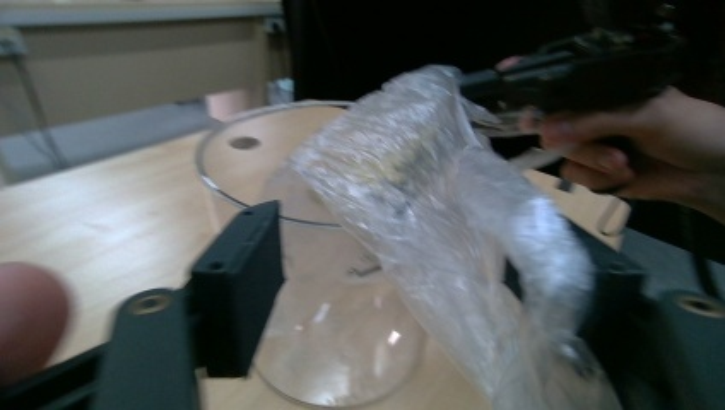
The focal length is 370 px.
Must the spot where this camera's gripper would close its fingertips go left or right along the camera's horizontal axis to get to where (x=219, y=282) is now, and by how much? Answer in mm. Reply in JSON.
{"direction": "left", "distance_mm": 37}

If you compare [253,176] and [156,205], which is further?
[253,176]

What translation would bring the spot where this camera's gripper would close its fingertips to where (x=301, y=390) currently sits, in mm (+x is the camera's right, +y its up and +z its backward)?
(-51, -120, -140)

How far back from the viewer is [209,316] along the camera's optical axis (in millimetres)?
71

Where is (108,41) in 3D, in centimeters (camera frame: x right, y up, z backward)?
(-94.9, 61.0, -137.3)

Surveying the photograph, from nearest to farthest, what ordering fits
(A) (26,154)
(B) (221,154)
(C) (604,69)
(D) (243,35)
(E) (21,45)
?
(C) (604,69), (B) (221,154), (E) (21,45), (A) (26,154), (D) (243,35)

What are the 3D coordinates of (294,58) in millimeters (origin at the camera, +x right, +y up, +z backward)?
(-303, 655, -1658)

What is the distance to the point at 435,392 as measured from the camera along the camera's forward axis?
10.22 inches

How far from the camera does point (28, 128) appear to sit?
128.5cm

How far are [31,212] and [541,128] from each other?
50.8cm

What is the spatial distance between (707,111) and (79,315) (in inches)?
18.46

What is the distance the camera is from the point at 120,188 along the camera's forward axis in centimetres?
45.0

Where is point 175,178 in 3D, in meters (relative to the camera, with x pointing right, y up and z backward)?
(-0.243, 0.035, -0.480)

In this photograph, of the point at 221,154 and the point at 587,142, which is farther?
the point at 221,154

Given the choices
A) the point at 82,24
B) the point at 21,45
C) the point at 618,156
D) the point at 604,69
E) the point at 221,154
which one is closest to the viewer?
the point at 604,69

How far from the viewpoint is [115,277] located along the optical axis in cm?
32.8

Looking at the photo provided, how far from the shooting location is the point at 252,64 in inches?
73.54

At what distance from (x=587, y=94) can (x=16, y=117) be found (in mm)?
1681

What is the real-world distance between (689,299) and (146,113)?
106.71 inches

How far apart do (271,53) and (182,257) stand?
5.789ft

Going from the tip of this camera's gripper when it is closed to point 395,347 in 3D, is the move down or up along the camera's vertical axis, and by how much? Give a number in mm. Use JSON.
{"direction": "down", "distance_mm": 104}

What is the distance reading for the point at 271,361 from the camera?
270mm

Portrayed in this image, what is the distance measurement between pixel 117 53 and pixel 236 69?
20.65 inches

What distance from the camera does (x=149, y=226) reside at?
0.393m

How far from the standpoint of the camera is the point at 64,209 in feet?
1.337

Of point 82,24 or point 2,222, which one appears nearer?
point 2,222

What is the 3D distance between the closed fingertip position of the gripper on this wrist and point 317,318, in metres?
0.215
